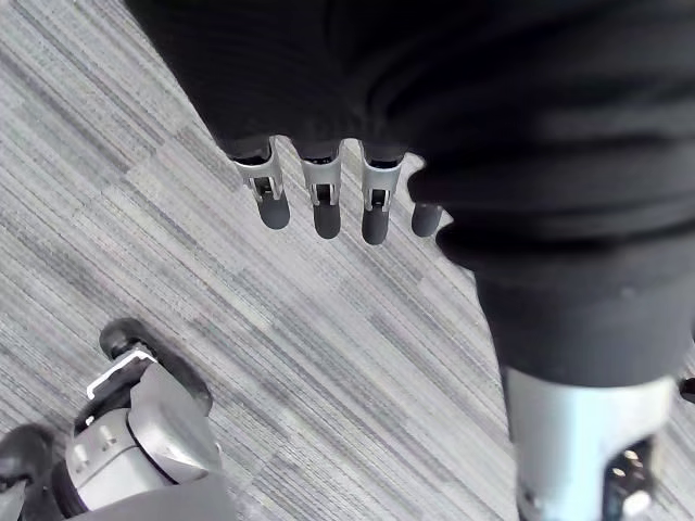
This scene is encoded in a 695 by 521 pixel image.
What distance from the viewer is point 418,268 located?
2.029ft

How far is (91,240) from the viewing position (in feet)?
1.611

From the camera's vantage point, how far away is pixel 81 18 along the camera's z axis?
0.494 metres

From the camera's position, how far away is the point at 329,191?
160 millimetres

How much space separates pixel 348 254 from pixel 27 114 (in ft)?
1.712

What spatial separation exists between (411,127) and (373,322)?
0.542 metres

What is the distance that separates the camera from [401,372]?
609 mm

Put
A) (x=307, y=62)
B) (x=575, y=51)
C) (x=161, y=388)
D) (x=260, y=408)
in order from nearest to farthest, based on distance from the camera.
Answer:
(x=575, y=51) → (x=307, y=62) → (x=161, y=388) → (x=260, y=408)

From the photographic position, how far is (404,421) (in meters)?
0.611

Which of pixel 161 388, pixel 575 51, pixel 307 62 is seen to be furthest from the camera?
pixel 161 388

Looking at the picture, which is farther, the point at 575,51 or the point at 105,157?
the point at 105,157

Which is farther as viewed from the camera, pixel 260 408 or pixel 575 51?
pixel 260 408

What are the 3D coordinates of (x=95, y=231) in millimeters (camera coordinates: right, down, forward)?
(-393, -62, 493)

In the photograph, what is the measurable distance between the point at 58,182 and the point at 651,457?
0.675 metres

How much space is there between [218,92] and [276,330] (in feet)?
1.676

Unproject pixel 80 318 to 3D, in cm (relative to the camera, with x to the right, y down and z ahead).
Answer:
(-40.2, 6.7, 47.9)

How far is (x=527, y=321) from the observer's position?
66 mm

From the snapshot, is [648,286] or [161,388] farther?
[161,388]

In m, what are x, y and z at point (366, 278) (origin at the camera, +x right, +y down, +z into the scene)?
(0.018, 0.011, 0.595)

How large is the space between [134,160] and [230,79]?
1.805 ft

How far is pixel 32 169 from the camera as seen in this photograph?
475mm

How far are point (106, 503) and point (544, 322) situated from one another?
304 mm

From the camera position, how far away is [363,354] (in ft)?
1.948
